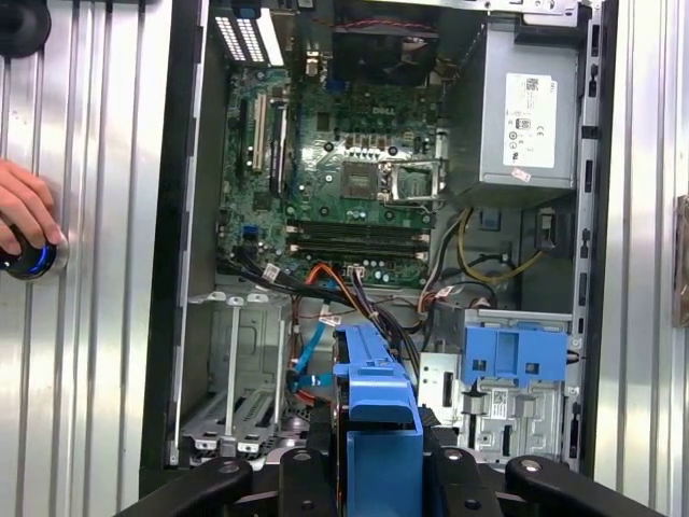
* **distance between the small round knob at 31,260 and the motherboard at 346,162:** 14.5in
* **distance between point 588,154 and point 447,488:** 13.1in
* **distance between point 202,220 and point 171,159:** 3.4in
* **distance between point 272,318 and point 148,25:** 15.3in
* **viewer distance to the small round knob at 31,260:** 18.5in
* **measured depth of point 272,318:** 19.8in
